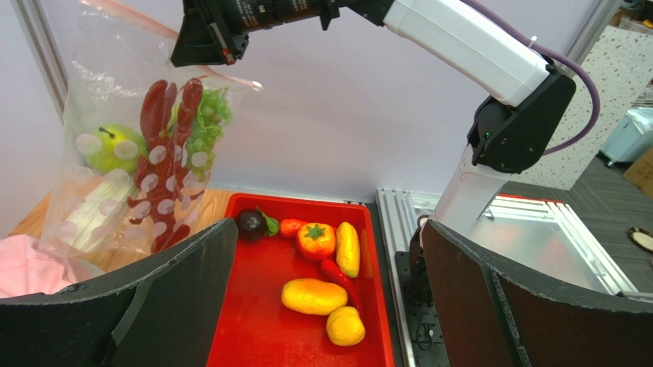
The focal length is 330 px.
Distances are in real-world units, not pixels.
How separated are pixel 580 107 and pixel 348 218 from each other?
7.293ft

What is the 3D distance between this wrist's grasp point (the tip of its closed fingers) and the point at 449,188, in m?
0.385

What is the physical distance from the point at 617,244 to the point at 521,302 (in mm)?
2824

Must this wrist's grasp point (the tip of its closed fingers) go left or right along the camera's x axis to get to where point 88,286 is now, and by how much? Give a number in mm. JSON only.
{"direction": "left", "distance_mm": 55}

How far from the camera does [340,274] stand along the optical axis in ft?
2.061

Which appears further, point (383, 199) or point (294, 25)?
point (383, 199)

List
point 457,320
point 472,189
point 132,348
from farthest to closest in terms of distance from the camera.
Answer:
point 472,189 > point 457,320 > point 132,348

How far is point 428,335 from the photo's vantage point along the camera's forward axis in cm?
58.9

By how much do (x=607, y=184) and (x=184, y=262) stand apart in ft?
11.712

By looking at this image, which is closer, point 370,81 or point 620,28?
point 370,81

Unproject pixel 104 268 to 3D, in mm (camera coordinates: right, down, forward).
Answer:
(-410, 149, 594)

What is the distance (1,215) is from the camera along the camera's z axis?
595 millimetres

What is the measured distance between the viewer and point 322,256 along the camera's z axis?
64.6 cm

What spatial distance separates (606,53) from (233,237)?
2.639 metres

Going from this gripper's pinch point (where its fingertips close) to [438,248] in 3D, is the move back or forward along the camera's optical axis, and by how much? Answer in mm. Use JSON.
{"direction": "back", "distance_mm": 22}

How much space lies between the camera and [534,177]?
2542mm

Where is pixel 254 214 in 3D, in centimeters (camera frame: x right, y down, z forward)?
(-15.5, 5.7, 66.9)

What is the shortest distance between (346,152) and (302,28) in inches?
11.83

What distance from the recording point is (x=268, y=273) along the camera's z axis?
0.639 metres

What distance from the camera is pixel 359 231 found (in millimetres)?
710

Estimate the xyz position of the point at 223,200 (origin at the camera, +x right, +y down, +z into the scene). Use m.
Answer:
(-0.251, 0.032, 0.771)

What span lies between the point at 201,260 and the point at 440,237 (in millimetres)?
86

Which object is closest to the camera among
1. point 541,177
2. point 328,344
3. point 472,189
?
point 472,189

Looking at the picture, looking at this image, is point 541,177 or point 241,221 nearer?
point 241,221

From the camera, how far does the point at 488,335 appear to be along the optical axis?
8.7 cm

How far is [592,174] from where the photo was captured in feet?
9.317

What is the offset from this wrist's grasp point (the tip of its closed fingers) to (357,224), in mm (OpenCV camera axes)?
(57, 63, 570)
